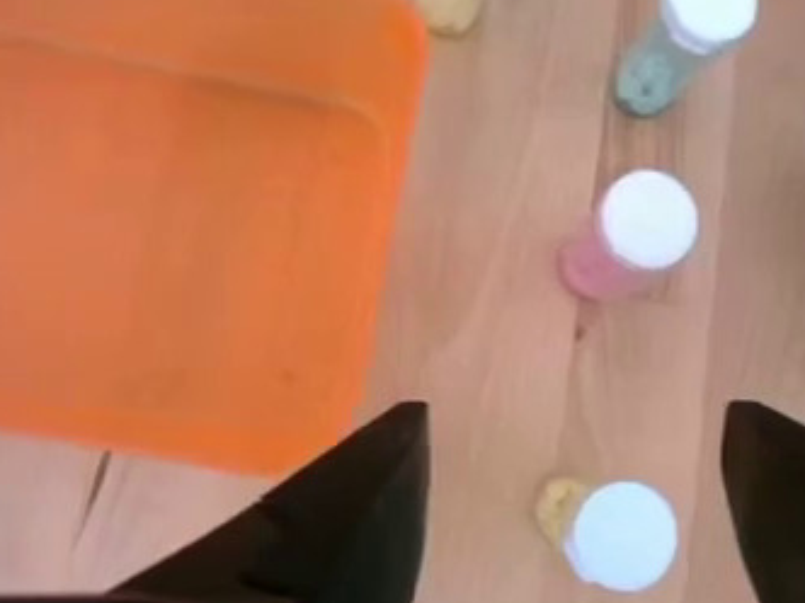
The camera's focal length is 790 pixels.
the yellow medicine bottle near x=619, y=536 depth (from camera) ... 0.193 m
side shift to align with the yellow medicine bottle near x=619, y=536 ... right: 0.019 m
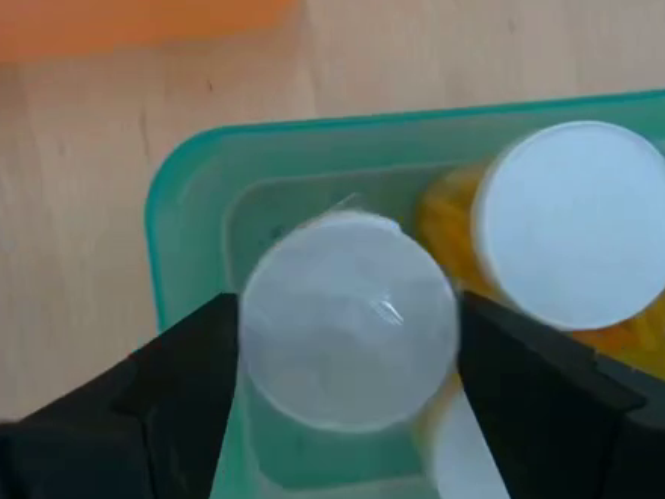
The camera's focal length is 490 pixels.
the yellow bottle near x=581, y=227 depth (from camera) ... 0.105 m
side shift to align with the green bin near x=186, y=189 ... left: 0.052 m
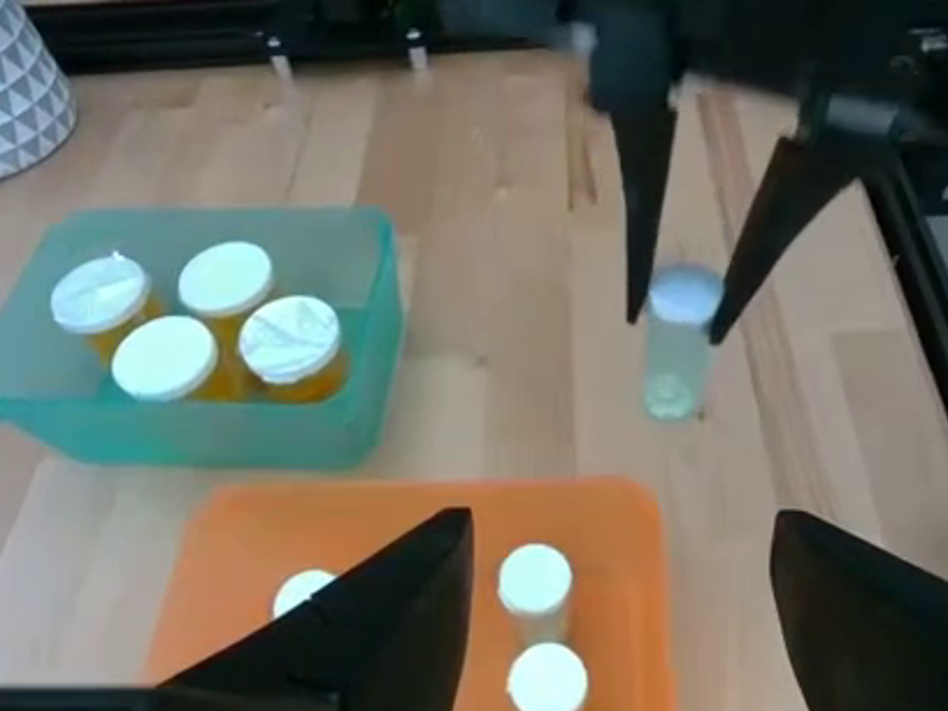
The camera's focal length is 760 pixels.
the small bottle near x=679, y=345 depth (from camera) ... 0.289 m
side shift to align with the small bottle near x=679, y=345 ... right: 0.038 m
